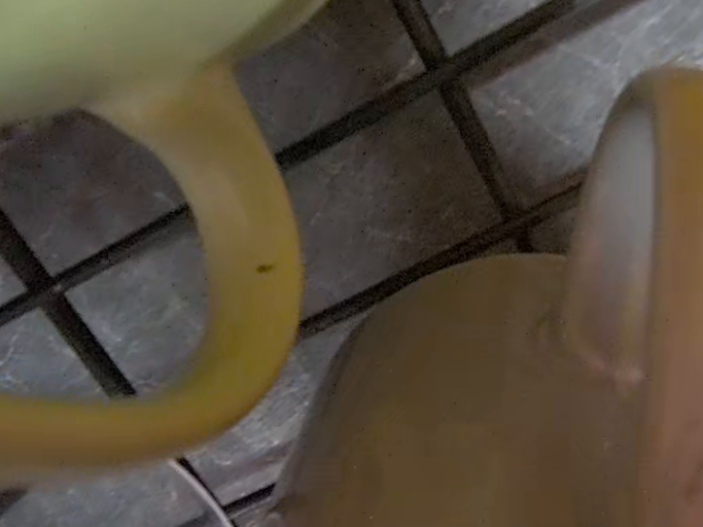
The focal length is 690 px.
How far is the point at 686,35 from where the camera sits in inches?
4.54

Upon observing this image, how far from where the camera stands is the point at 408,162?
5.36 inches

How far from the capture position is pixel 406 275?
14.4 centimetres

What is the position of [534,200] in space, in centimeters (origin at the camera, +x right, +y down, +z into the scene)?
(3.7, -1.2, 13.3)

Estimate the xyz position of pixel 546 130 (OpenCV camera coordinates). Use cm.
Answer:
(3.7, -2.4, 12.8)

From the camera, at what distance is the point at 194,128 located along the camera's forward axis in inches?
3.67

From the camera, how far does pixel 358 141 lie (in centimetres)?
13.7

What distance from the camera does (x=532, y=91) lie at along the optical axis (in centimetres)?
12.6

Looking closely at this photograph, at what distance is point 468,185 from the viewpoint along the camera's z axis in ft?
0.44

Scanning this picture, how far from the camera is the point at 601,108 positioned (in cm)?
12.4

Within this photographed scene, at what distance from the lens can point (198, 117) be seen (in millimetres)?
92

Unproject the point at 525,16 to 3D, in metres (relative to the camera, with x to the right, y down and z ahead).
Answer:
(0.032, -0.041, 0.122)
